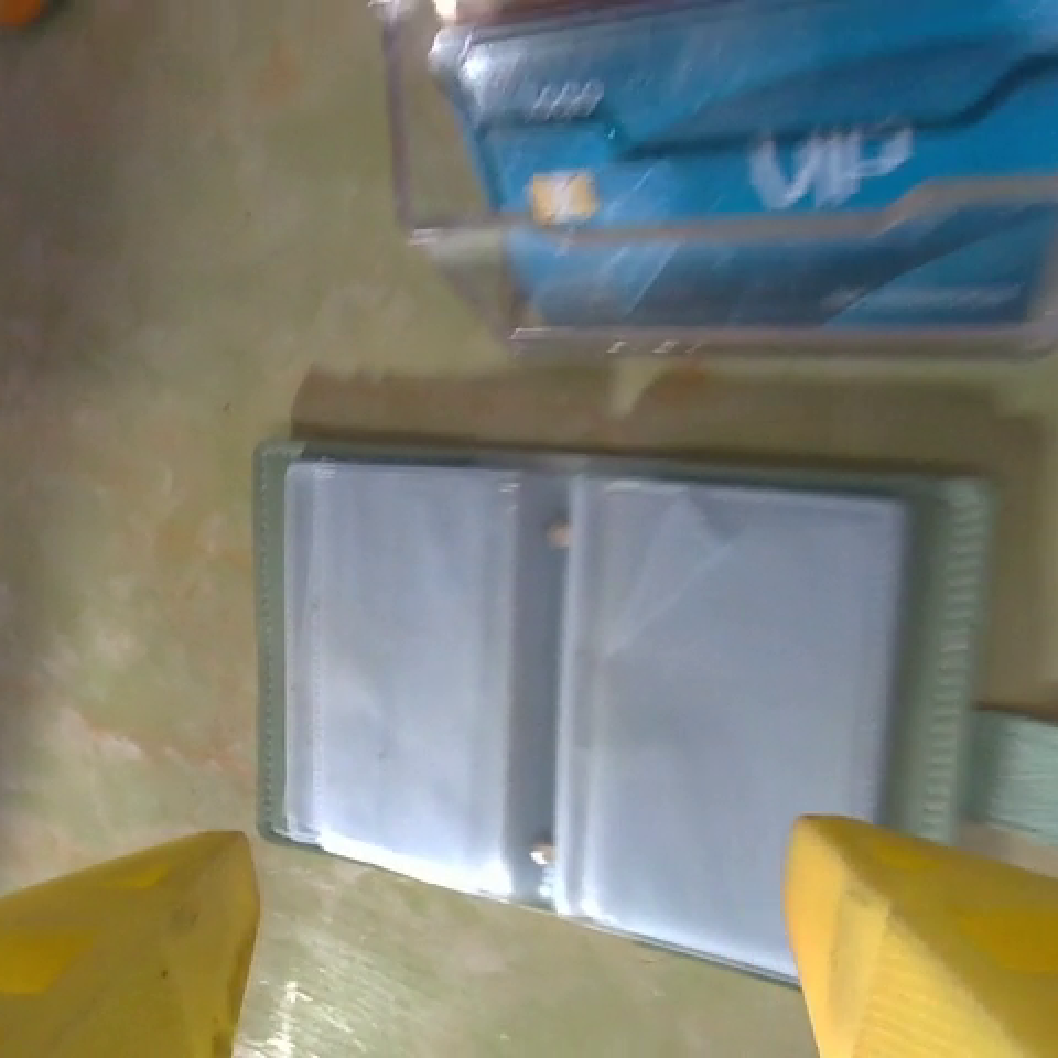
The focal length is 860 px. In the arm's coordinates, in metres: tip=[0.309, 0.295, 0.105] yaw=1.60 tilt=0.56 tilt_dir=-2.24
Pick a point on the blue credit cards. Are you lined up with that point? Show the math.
Blue credit cards: at (785, 177)
Where the gripper would land: (707, 678)
Gap right in the image ≈ 0.019 m
Gap up in the image ≈ 0.086 m
Image right, in the arm's axes = (cos(yaw), sin(yaw)) = (cos(1.60), sin(1.60)) = (-0.029, 1.000)
Image up, in the arm's axes = (-sin(yaw), cos(yaw)) = (-1.000, -0.029)
Move = gap right × image right + gap up × image up = 0.019 × (-0.029, 1.000) + 0.086 × (-1.000, -0.029) = (-0.087, 0.017) m
Target = tip + move = (0.309, 0.295) + (-0.087, 0.017) = (0.222, 0.312) m
Distance to move = √((-0.087)² + 0.017²) = 0.089 m
Lined up (within 0.02 m)? 0.089 ≥ 0.02, so no
